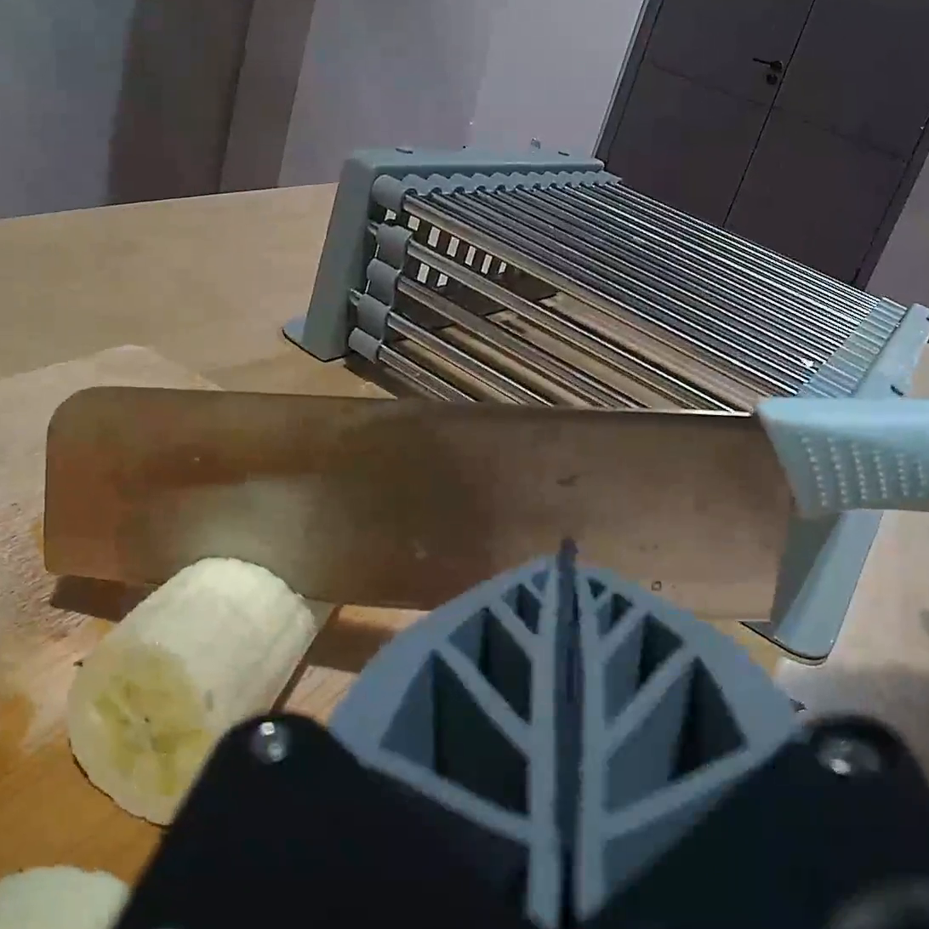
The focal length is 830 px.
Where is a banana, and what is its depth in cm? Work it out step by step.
Pixel: (202, 656)
Endpoints: (92, 781), (272, 574)
Size in the image = sqrt((272 - 92)**2 + (781 - 574)**2) = 274 px
Physical size ~ 5.1 cm
Distance = focal length * physical size / size in the image = 830 * 5.1 / 274 = 15.4 cm
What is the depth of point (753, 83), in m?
3.996
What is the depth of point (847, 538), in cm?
35.6
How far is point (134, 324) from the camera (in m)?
0.329
